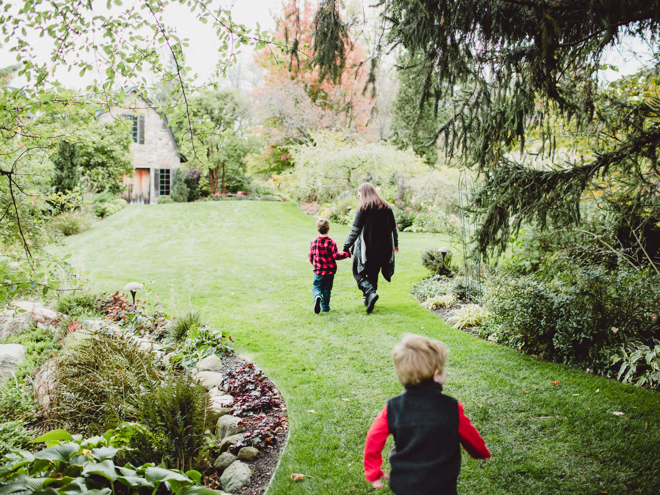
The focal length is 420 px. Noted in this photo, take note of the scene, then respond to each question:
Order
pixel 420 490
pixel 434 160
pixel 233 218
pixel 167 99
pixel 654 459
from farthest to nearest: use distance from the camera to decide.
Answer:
pixel 434 160 → pixel 233 218 → pixel 167 99 → pixel 654 459 → pixel 420 490

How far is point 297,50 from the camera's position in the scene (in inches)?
139

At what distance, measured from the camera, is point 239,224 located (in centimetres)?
1616

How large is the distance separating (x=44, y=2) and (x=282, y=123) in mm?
19441

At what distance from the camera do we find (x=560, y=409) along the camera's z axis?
3577 mm

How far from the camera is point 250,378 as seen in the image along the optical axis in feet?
13.6

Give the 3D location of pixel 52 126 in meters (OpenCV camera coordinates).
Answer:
(-2.57, -1.12, 3.96)

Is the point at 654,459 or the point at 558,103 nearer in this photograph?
the point at 654,459

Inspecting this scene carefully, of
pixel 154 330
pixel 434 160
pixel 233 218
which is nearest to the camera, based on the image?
pixel 154 330

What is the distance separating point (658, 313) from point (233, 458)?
15.0 ft

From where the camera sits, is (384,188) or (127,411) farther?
(384,188)

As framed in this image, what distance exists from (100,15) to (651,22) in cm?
416

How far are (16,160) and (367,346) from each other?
3.97 m

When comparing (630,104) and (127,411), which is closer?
(127,411)

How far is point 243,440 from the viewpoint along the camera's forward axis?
10.7ft

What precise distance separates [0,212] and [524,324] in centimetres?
581

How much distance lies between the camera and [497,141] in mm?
4042

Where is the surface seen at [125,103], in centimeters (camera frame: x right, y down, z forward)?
(-186, -131, 387)

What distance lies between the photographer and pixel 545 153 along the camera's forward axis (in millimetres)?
8930

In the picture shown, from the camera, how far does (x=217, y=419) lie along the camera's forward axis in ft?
11.7

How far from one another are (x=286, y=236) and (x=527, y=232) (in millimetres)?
8689

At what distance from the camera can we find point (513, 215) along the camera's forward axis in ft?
13.8

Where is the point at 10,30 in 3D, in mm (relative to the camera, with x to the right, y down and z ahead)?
(-2175, -1480, 2905)
